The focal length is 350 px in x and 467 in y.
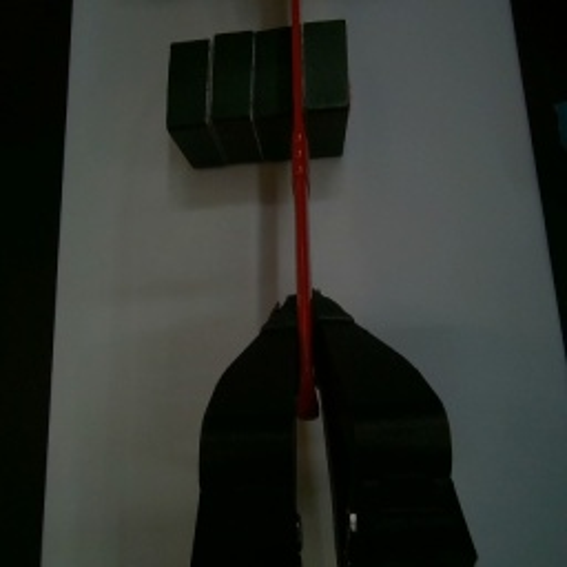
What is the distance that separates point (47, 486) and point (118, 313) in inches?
2.85

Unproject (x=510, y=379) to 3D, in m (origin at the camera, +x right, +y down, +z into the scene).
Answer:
(0.102, 0.033, 0.157)

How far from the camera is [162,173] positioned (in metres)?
0.195

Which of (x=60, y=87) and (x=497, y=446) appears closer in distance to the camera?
(x=497, y=446)

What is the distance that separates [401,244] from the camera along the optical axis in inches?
6.80

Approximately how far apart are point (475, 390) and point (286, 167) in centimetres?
12.3

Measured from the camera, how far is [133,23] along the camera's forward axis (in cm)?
21.5

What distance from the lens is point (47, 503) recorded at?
17.2 centimetres

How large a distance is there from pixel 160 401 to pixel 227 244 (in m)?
0.068

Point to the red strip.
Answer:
(302,180)

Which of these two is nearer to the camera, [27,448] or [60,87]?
[27,448]

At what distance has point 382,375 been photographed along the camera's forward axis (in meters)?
0.087

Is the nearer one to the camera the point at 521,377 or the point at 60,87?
the point at 521,377

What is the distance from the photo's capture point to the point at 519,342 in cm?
15.9

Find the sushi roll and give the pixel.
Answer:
(231, 100)

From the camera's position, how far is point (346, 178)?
0.596ft

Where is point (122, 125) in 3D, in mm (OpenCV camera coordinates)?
(-96, -69, 203)

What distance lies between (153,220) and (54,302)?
0.065m

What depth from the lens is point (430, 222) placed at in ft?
0.567
